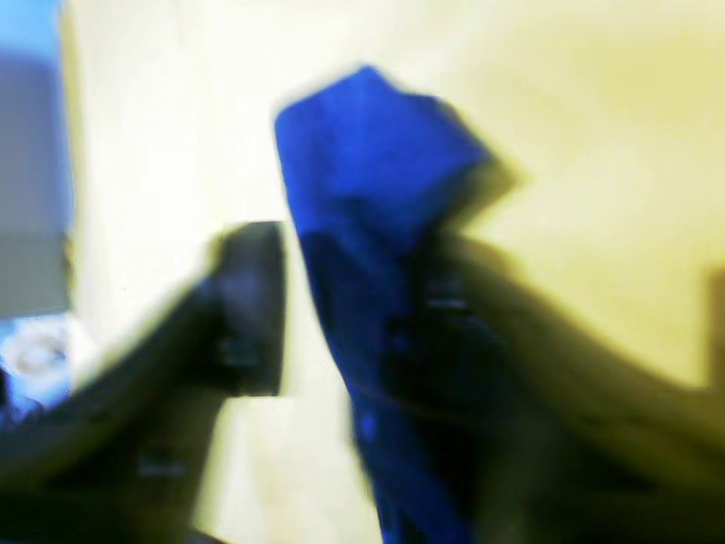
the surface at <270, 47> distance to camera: 18.5 cm
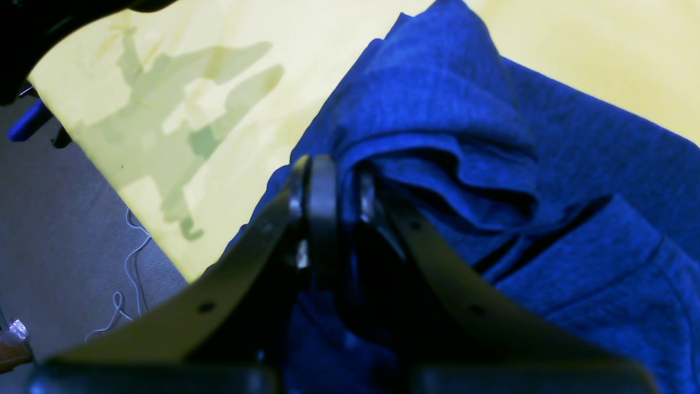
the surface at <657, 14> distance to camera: 12.7 cm
